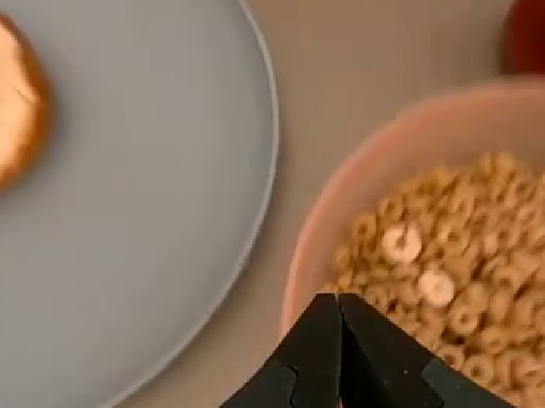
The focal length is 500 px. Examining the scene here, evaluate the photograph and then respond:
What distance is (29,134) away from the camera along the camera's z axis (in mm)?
221

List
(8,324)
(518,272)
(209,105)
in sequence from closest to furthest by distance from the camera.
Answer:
(518,272), (8,324), (209,105)

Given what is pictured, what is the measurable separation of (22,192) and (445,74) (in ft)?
0.681

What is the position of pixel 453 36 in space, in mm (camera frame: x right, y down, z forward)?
(93, -86, 255)

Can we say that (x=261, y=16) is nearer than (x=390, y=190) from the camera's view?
No

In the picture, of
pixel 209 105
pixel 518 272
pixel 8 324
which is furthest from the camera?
pixel 209 105

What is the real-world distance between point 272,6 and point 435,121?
12.3cm

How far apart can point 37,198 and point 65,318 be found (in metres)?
0.056

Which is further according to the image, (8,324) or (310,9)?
(310,9)

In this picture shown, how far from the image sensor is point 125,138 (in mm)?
235

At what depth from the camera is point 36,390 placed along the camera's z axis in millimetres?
196

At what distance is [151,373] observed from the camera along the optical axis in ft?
0.637

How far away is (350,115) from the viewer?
24.3cm

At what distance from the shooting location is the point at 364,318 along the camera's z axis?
3.54 inches

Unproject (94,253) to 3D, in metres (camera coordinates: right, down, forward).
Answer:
(-0.076, 0.022, 0.218)

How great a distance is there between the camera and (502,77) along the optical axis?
247 mm

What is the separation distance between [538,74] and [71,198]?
0.212 metres

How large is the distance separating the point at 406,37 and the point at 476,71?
3.9 cm

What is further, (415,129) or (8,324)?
(8,324)

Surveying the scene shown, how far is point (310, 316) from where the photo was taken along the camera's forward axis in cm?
9.1

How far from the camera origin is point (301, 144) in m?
0.238

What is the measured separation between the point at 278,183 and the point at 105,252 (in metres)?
0.082

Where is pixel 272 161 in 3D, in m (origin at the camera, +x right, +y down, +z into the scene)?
(0.000, -0.018, 0.221)
